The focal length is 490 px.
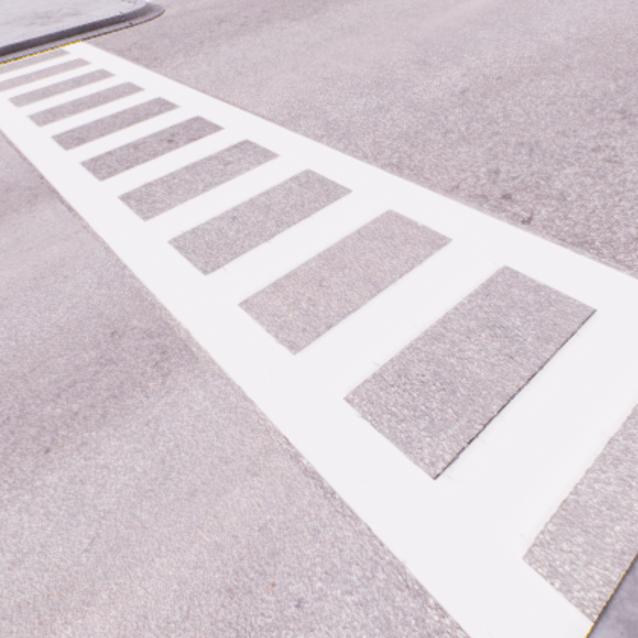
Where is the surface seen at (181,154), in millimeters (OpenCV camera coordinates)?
(-1846, -2264, 6599)

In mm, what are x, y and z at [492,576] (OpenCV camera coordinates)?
(894, 1295, 2533)

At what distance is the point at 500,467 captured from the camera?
2899mm

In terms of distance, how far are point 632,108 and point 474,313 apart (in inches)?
167

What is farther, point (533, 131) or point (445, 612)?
point (533, 131)

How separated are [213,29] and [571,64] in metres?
8.31

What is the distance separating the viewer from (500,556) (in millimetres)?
2584

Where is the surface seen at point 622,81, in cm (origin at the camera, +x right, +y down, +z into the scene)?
(426, -334, 623)

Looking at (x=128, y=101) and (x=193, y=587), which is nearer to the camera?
(x=193, y=587)

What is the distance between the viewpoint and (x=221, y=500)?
10.1 ft

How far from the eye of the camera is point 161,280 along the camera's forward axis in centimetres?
470

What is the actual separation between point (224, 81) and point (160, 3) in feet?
27.7

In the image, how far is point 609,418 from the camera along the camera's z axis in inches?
117

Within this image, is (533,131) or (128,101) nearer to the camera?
(533,131)

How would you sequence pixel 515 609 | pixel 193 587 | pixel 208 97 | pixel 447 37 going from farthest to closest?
pixel 447 37, pixel 208 97, pixel 193 587, pixel 515 609

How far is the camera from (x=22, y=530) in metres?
3.19

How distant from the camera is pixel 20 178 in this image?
678 cm

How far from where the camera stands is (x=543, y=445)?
2.94m

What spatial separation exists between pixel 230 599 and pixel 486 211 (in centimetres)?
381

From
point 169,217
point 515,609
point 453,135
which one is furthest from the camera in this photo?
point 453,135

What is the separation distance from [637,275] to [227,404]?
11.0ft

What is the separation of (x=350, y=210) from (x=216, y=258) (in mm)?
1453

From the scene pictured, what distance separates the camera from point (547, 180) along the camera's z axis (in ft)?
15.9
